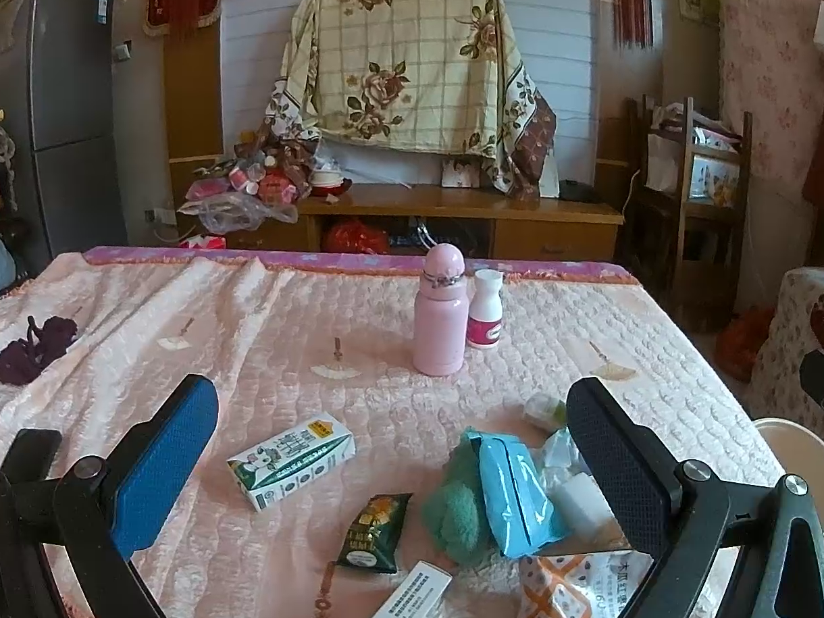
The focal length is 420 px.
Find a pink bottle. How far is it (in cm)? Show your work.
Pixel: (440, 309)
Edge pixels: (414, 307), (467, 312)
Apparent span = √((467 − 414)² + (312 − 307)²) = 53 px
Real span ≈ 6.5 cm
Depth = focal length × real span / apparent span = 420 × 6.5 / 53 = 51.5 cm
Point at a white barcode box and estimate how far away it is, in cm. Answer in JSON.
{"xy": [403, 599], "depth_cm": 20.8}
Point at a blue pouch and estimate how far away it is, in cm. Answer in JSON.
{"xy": [523, 519], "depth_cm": 27.3}
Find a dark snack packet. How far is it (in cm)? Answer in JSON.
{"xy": [369, 544], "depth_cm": 27.8}
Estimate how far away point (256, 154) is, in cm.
163.2
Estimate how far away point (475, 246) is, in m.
1.673
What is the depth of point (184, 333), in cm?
61.3
